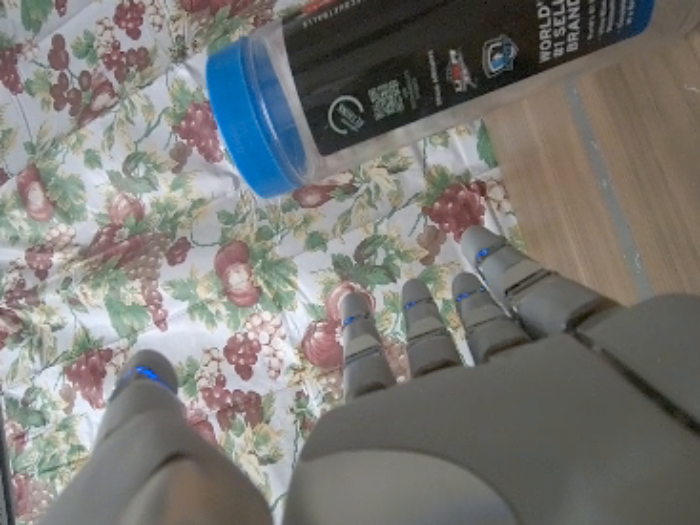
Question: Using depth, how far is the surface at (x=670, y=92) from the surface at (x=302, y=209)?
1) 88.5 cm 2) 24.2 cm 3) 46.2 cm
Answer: 3

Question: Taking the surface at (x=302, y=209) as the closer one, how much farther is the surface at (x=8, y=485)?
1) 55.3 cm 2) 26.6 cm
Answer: 1

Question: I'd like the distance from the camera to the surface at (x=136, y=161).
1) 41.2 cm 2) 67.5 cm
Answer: 2

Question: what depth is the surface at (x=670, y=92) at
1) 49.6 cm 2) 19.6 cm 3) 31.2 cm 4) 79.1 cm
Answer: 2

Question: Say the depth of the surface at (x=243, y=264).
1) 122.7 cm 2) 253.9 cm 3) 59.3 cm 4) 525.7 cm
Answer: 3

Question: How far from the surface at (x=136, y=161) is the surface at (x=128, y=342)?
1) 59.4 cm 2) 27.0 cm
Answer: 2

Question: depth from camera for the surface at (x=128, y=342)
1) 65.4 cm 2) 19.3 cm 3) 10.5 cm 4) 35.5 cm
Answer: 1

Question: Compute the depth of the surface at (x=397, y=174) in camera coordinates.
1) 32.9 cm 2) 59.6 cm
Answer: 2

